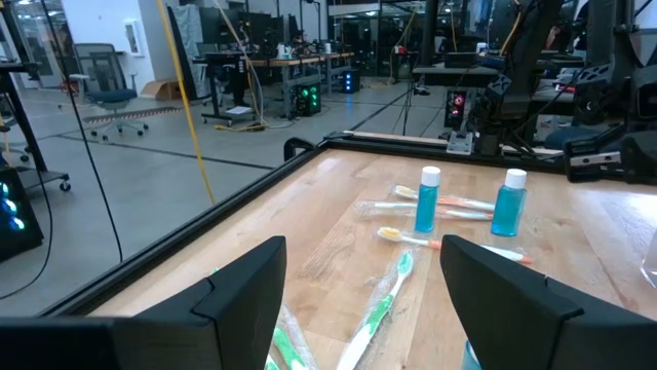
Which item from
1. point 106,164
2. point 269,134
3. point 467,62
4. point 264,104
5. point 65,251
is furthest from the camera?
point 264,104

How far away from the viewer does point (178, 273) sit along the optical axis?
39.1cm

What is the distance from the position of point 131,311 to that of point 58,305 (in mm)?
70

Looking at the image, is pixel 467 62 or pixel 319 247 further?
pixel 467 62

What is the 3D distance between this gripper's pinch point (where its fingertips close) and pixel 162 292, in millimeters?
332

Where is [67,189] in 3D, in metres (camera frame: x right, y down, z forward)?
(-2.089, 0.008, 2.599)

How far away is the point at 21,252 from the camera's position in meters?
1.850

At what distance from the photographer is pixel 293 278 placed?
1.253 ft

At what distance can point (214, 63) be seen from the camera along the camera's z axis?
3784 millimetres

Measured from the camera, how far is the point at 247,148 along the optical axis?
130.30 inches

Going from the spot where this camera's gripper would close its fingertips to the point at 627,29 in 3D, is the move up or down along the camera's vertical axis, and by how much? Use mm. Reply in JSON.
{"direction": "up", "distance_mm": 226}

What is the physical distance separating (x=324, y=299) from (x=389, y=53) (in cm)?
483.6

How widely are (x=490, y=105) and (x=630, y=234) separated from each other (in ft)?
1.048

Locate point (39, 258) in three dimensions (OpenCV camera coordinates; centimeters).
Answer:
(-158.3, 37.9, 178.2)

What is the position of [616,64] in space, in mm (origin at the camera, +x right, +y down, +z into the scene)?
(376, -164, 434)

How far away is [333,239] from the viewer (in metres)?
0.454

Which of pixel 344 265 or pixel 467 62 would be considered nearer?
pixel 344 265

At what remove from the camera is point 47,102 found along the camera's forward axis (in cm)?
469.2

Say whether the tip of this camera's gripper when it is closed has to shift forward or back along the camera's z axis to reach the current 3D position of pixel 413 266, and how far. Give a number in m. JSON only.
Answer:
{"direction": "forward", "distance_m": 0.287}

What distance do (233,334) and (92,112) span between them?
5446 mm

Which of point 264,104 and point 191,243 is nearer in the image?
point 191,243

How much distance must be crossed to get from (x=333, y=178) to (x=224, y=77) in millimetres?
4095

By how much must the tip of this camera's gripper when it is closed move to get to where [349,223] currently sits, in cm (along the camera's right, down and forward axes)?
(1.7, 3.2, 38.2)

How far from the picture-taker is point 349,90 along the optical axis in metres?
5.168

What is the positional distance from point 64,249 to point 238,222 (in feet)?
6.410

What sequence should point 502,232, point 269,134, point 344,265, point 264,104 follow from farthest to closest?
1. point 264,104
2. point 269,134
3. point 502,232
4. point 344,265

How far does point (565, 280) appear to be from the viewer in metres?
0.369
